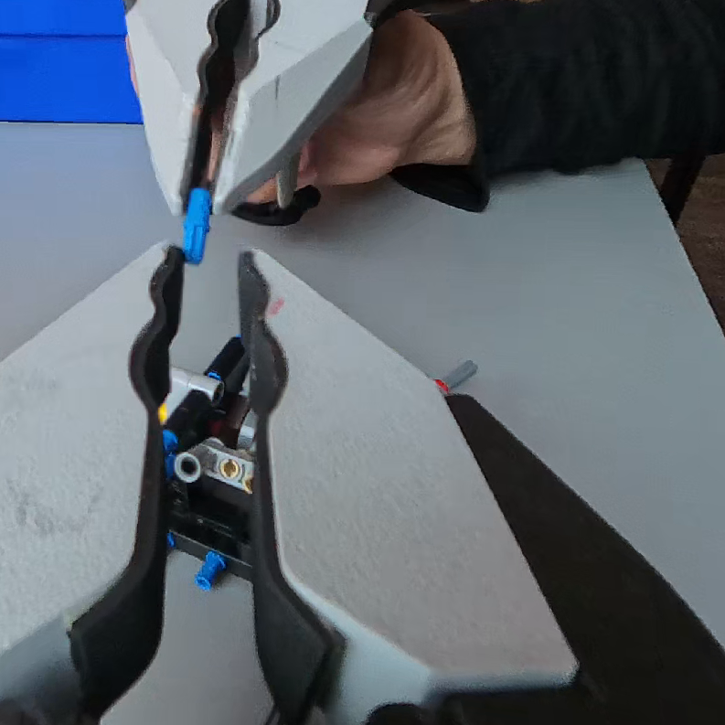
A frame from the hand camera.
Of the spot at pixel (337, 633) and the blue pin near (197, 226), which lies nearer to the camera? The spot at pixel (337, 633)
Range to the spot at pixel (236, 51), in m? 0.221 metres
In this picture, how far from the camera is the spot at pixel (685, 330), in m? 0.299 metres
Depth of the spot at pixel (390, 646) from the viewer, in m? 0.069 metres
From the camera, how far is the spot at pixel (409, 101), in m? 0.272 metres
distance camera the spot at pixel (58, 280)
I need it in m. 0.280 metres
what is distance of the spot at pixel (564, 335) to the camera
I need it in m. 0.290 metres
